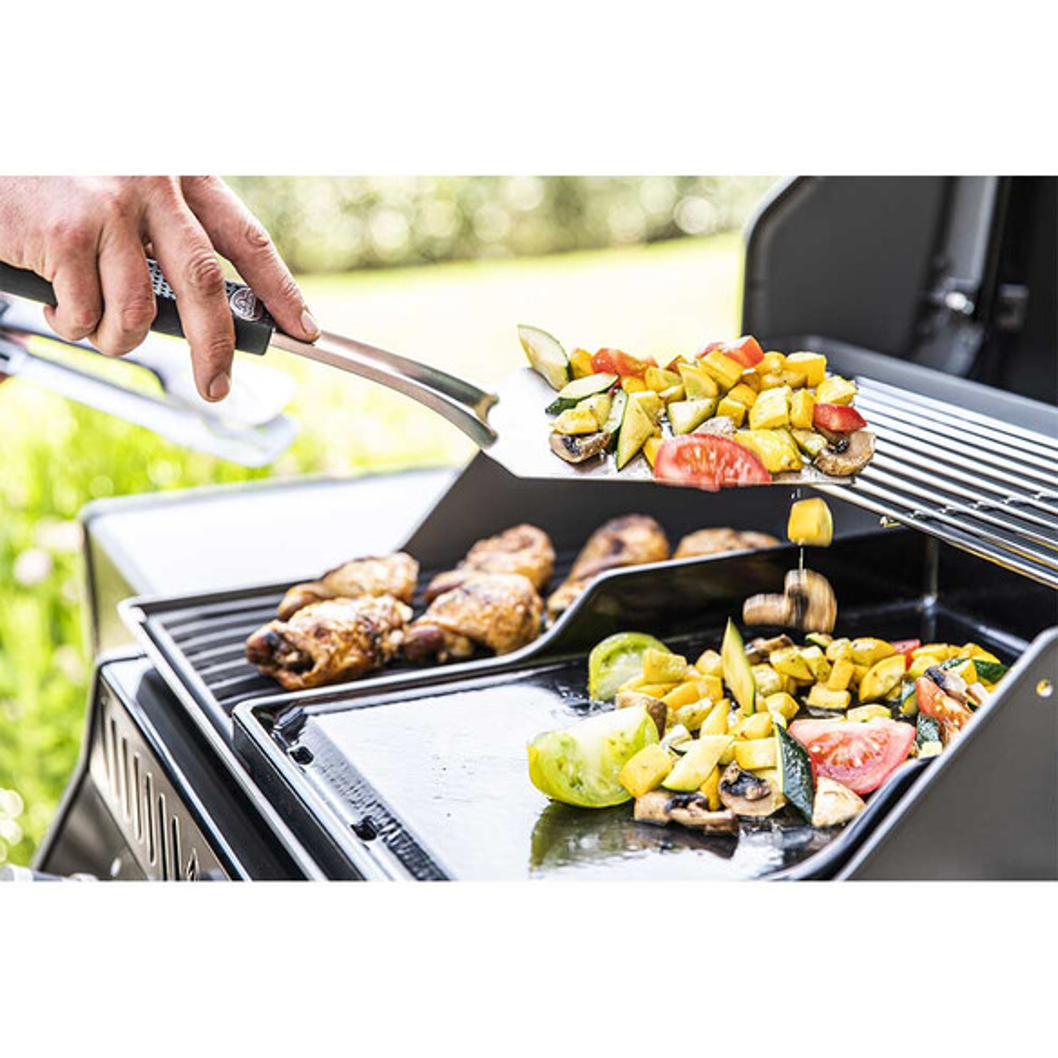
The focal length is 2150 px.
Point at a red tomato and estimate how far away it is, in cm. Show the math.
Pixel: (854, 749)
Opposite edges: (790, 732), (906, 754)
Apparent size = sqrt((906 - 790)^2 + (754 - 732)^2) = 118 px
Real size ≈ 5.7 cm
Distance = focal length * real size / apparent size = 2150 * 5.7 / 118 = 103.9 cm
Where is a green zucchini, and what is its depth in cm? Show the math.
Pixel: (738, 669)
Opposite edges: (729, 618), (749, 714)
Apparent size = sqrt((749 - 729)^2 + (714 - 618)^2) = 98 px
Real size ≈ 5.0 cm
Distance = focal length * real size / apparent size = 2150 * 5.0 / 98 = 109.7 cm
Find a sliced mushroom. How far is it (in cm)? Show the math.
Pixel: (682, 812)
Opposite edges: (636, 803), (738, 821)
Apparent size = sqrt((738 - 636)^2 + (821 - 803)^2) = 104 px
Real size ≈ 4.8 cm
Distance = focal length * real size / apparent size = 2150 * 4.8 / 104 = 99.2 cm
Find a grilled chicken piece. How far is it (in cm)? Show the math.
Pixel: (330, 642)
Opposite edges: (247, 660), (410, 618)
Apparent size = sqrt((410 - 247)^2 + (660 - 618)^2) = 168 px
Real size ≈ 9.2 cm
Distance = focal length * real size / apparent size = 2150 * 9.2 / 168 = 117.7 cm
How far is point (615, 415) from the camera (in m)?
1.107
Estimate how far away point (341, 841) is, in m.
0.977
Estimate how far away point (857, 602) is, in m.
1.256
